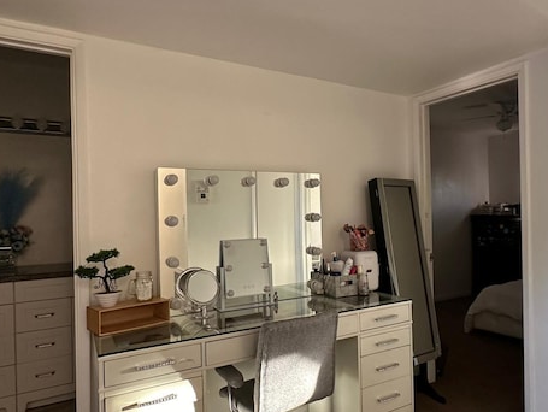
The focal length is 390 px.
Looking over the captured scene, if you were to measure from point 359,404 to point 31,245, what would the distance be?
282 cm

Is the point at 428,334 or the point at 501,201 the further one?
the point at 501,201

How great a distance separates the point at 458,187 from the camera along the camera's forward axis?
18.7 ft

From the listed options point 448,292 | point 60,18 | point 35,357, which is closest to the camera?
point 60,18

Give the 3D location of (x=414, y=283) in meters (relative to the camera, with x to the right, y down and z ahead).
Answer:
(1.09, 0.60, 2.91)

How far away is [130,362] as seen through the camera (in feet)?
5.59

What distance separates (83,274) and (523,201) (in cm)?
252

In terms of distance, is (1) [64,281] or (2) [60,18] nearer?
(2) [60,18]

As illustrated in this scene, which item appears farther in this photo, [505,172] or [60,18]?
[505,172]

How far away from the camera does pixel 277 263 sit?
2599 mm

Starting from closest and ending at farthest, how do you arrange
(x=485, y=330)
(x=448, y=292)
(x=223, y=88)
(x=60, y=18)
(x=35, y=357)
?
1. (x=60, y=18)
2. (x=223, y=88)
3. (x=35, y=357)
4. (x=485, y=330)
5. (x=448, y=292)

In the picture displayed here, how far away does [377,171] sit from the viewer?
305 cm

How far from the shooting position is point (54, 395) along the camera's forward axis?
10.0 ft

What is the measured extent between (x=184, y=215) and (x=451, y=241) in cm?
455

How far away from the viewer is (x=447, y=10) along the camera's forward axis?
179 centimetres

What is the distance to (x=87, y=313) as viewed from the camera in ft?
6.85

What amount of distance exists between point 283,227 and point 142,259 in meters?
0.88

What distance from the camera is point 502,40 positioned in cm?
209

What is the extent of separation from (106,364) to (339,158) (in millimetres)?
1966

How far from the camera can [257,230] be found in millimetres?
2527

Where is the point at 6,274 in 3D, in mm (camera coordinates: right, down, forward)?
(-1898, 491, 3036)

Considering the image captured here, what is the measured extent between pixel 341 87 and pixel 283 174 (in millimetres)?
857

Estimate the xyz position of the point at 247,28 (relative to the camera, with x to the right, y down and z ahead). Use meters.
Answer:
(-0.13, -0.91, 2.05)
